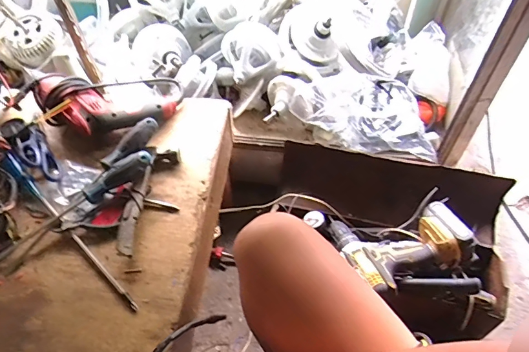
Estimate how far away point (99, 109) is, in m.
0.665
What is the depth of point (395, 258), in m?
0.714
